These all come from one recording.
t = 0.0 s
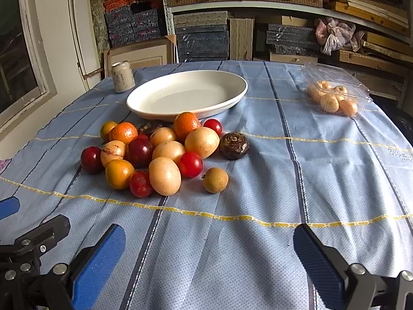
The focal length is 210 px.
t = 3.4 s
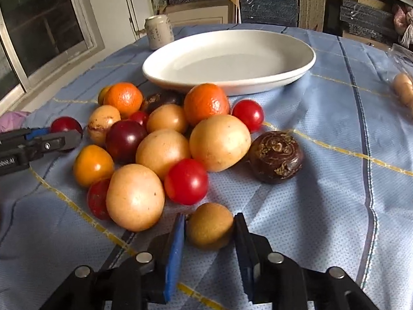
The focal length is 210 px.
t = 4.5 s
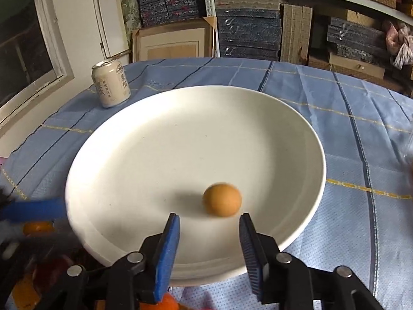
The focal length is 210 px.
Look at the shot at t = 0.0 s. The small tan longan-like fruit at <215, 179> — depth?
227 mm.
